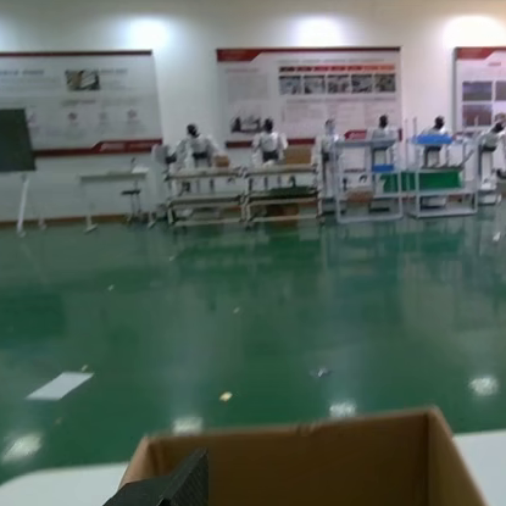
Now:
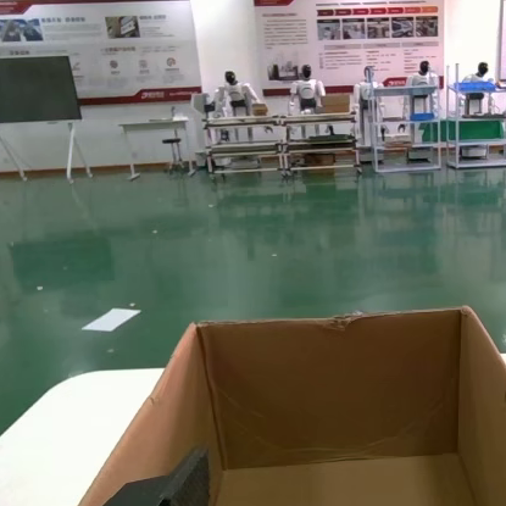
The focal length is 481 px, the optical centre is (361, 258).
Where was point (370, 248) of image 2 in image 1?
[334, 300]
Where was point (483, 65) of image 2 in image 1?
[439, 119]
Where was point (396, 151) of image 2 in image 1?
[358, 201]
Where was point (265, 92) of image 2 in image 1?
[227, 144]
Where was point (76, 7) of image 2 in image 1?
[34, 61]
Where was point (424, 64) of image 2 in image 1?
[383, 118]
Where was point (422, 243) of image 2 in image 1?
[386, 294]
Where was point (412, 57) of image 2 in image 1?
[372, 112]
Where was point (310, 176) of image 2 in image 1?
[273, 226]
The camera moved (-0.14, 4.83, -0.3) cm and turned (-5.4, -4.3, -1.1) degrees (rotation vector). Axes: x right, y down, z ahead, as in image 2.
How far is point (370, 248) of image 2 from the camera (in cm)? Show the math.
In image 1: (334, 300)
Lens distortion: small
With the camera's turn undone = (334, 300) rotated by (5.4, 4.3, 1.1) degrees = (370, 254)
Shift in y = 254 - 248 = 6 px, too small to triangulate
Depth: about 351.2 cm
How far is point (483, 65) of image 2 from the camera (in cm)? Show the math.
In image 1: (439, 119)
Lens distortion: small
With the camera's turn undone = (439, 119) rotated by (5.4, 4.3, 1.1) degrees = (483, 68)
Shift in y = 68 - 65 = 3 px, too small to triangulate
Depth: about 621.9 cm
